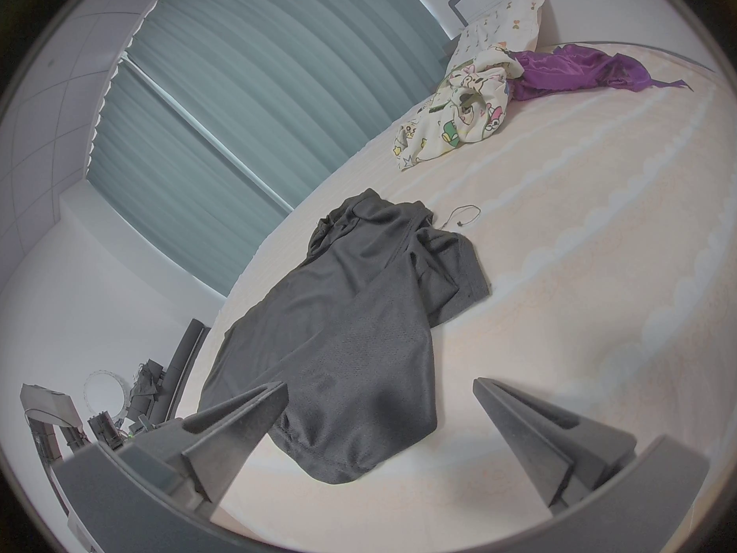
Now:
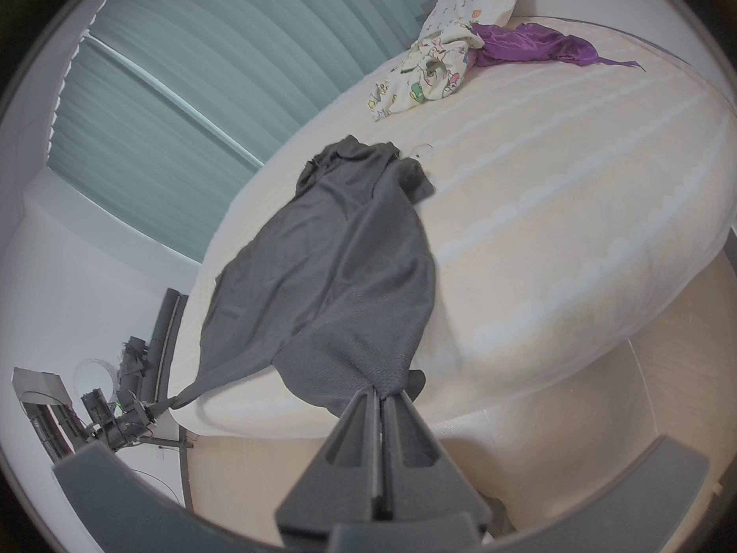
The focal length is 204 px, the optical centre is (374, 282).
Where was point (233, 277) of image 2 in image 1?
[239, 340]
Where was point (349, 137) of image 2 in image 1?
[369, 191]
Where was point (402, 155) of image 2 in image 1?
[436, 222]
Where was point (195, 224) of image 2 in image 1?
[225, 260]
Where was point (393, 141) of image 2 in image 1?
[424, 199]
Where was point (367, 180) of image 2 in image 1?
[389, 255]
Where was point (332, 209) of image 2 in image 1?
[341, 292]
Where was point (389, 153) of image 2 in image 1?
[419, 217]
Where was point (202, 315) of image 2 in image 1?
[207, 370]
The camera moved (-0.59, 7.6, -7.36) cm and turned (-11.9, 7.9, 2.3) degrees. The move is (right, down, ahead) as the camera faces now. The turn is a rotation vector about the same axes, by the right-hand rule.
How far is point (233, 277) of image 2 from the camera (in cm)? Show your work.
In image 1: (239, 340)
Lens distortion: too large to triangulate
Depth by eye ≈ 44.9 cm
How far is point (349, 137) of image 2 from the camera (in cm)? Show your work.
In image 1: (369, 191)
Lens distortion: too large to triangulate
Depth by eye ≈ 33.0 cm
